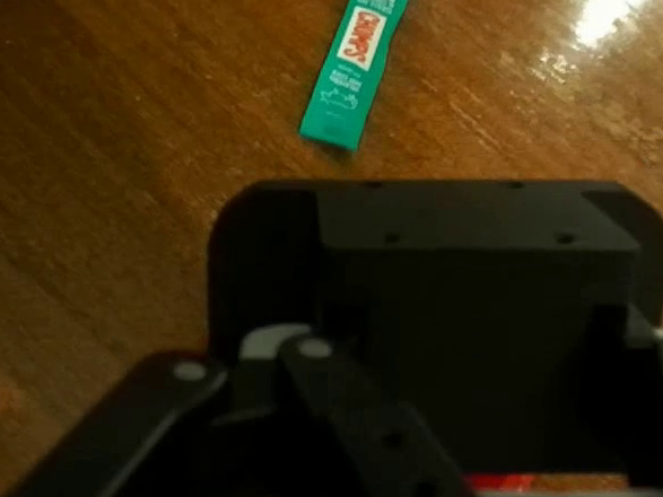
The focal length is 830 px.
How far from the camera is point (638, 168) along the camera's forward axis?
525 mm

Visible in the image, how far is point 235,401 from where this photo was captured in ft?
0.395

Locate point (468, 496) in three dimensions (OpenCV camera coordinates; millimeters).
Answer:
(14, 26, 88)

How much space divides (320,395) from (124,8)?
0.397m

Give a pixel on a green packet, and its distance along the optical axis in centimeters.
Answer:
(369, 20), 49.3 centimeters

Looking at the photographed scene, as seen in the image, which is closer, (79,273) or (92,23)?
(79,273)

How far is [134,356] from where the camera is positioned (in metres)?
0.361

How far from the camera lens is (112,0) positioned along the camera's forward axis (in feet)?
1.502

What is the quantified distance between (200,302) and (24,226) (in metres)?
0.087

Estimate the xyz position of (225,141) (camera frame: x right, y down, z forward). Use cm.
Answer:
(-5.6, -5.7, 43.4)

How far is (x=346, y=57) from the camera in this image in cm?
47.4

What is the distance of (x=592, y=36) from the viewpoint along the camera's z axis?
1.901 feet

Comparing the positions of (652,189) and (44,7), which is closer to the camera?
(44,7)

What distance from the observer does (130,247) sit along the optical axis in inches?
15.17

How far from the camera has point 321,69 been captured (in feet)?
1.529

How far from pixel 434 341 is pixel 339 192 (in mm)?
34

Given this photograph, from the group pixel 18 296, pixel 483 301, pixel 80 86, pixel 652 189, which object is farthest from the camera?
pixel 652 189

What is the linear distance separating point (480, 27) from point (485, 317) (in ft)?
1.458
